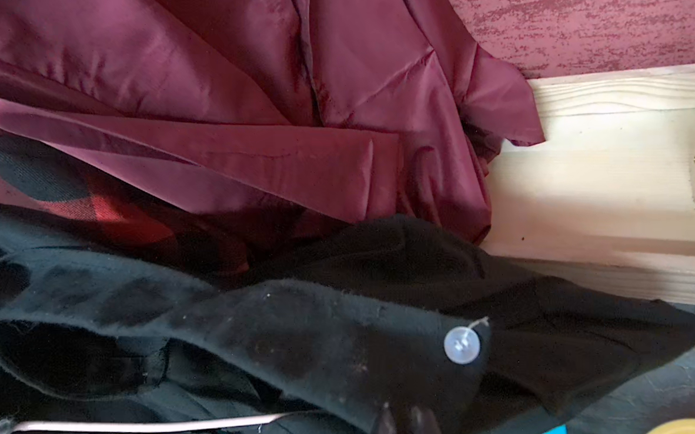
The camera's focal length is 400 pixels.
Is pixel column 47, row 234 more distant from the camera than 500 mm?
No.
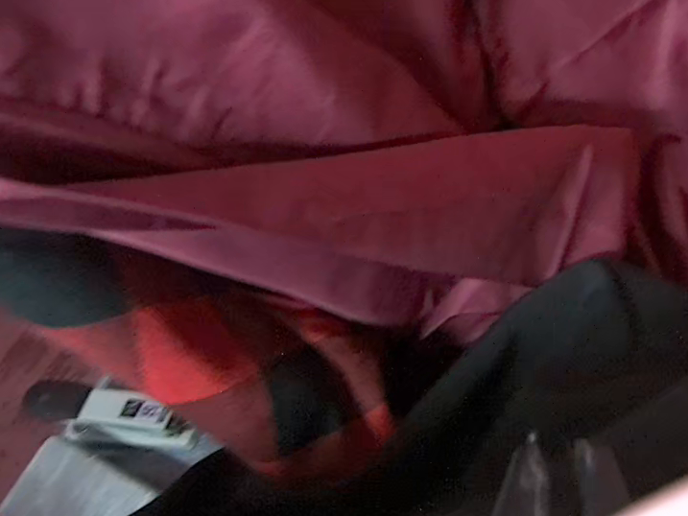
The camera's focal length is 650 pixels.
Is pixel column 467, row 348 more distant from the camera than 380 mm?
No.
